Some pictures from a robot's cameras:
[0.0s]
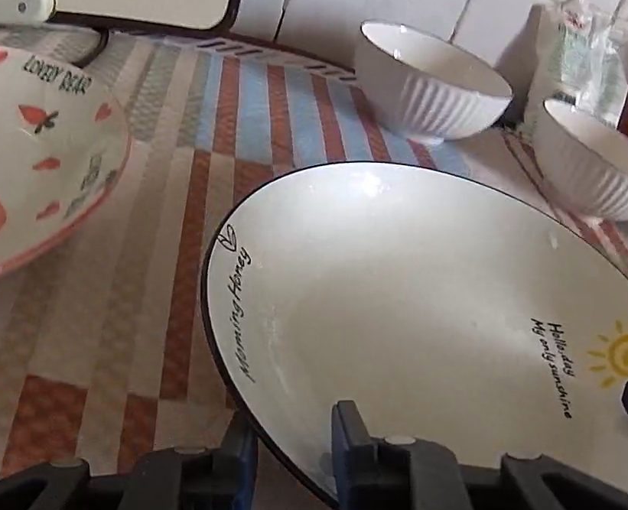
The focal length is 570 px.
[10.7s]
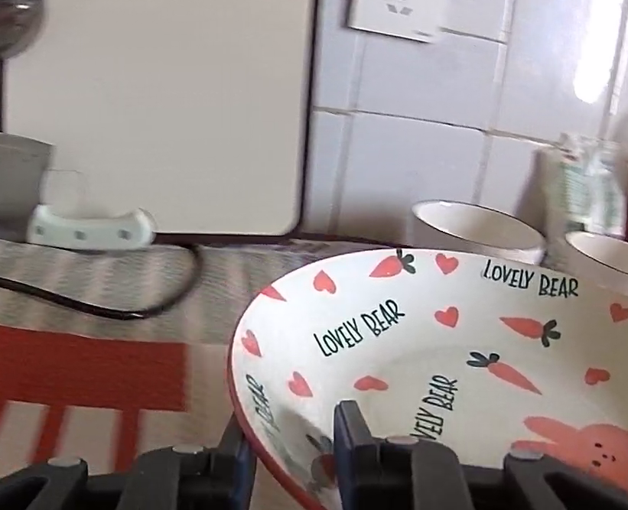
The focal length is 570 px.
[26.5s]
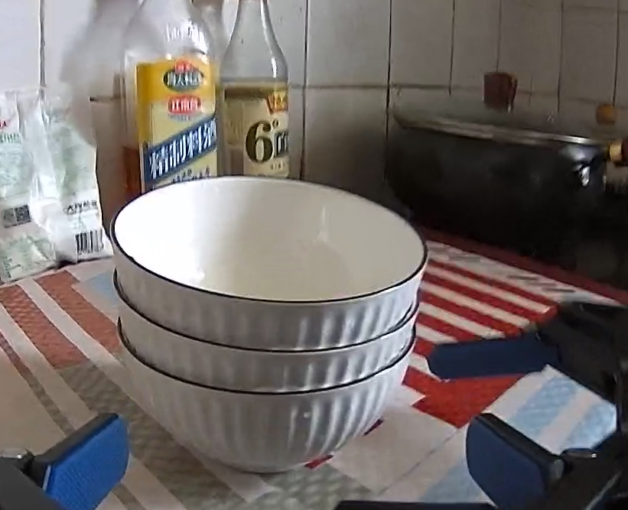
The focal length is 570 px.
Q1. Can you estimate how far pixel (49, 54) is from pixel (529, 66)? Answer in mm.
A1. 897

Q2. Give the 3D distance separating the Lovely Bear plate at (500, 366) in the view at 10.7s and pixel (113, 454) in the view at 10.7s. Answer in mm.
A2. 181

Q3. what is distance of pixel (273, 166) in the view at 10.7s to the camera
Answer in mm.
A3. 494

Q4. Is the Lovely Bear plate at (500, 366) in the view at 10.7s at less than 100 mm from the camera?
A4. No

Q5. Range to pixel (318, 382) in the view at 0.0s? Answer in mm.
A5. 188

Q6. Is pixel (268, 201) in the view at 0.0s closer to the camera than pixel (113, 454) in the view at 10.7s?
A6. Yes

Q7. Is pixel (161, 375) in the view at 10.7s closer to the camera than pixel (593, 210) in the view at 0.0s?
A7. Yes

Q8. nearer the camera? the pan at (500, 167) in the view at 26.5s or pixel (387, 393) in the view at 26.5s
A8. pixel (387, 393) in the view at 26.5s

